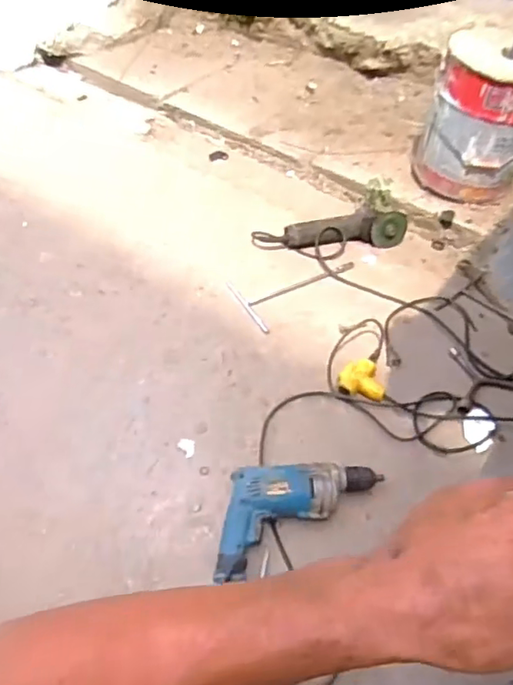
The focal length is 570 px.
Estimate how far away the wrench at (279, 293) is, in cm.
129.0
